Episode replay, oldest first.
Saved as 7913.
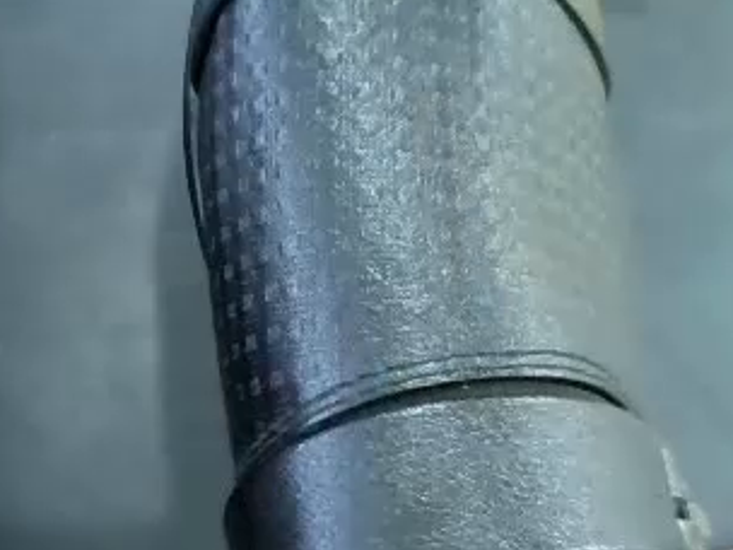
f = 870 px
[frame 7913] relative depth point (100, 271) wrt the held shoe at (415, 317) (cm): 16.5
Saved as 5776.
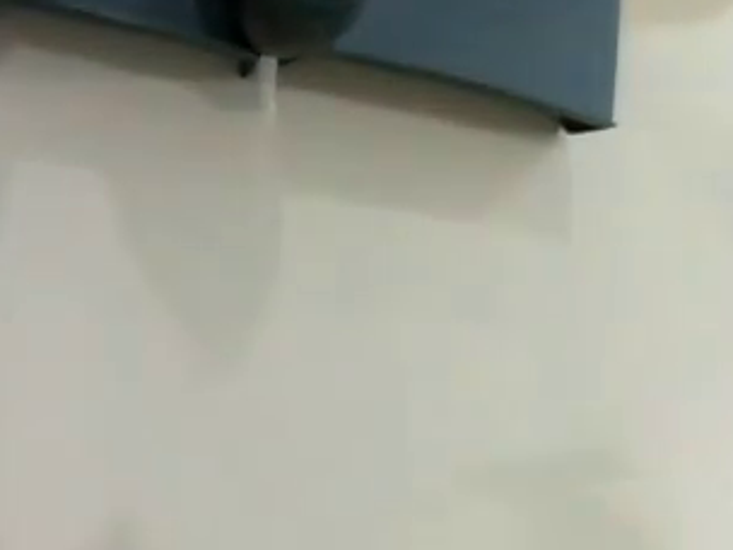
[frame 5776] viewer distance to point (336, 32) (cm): 43.3
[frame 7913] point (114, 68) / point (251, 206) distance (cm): 18.8
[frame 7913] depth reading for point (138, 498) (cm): 25.8
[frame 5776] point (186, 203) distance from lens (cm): 49.7
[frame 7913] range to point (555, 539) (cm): 9.0
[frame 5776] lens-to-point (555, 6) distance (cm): 55.1
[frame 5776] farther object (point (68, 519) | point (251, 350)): point (251, 350)
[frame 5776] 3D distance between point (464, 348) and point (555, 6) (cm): 23.2
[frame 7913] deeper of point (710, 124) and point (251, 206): point (710, 124)
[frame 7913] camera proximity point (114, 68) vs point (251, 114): point (251, 114)
